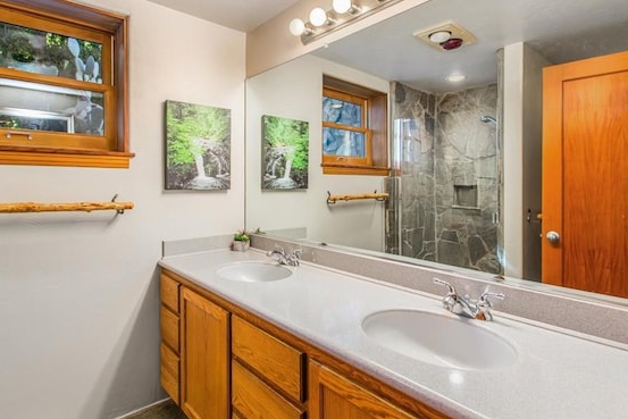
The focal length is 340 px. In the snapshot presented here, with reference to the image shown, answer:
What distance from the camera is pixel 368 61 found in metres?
1.65

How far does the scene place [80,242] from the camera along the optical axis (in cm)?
164

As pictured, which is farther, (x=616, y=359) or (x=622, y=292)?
(x=622, y=292)

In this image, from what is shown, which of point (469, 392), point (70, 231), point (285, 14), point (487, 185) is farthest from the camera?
point (285, 14)

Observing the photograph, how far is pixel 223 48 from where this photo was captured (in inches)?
82.3

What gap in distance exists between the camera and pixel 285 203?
7.05ft

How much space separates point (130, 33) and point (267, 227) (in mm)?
1336

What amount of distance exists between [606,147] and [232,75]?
1920 millimetres

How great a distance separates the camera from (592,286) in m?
1.06

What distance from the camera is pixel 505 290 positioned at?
1129 mm

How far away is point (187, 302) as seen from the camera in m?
1.62

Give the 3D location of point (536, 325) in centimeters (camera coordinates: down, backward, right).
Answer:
(35, -105, 67)

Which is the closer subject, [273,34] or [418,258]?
[418,258]

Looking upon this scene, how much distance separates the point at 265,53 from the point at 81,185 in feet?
4.19

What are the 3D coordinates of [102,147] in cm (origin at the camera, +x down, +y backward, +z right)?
(-34, -175, -113)

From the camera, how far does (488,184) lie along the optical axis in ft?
4.21

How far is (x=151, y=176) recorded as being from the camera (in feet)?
6.02

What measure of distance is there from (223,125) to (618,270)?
1.94 m

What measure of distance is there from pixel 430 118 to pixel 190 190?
54.3 inches

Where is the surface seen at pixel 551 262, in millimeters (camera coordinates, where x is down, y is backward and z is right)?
(172, -1136, 776)

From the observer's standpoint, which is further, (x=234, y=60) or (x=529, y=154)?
(x=234, y=60)

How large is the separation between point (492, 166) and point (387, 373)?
87 cm

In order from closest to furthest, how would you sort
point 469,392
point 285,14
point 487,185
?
point 469,392, point 487,185, point 285,14
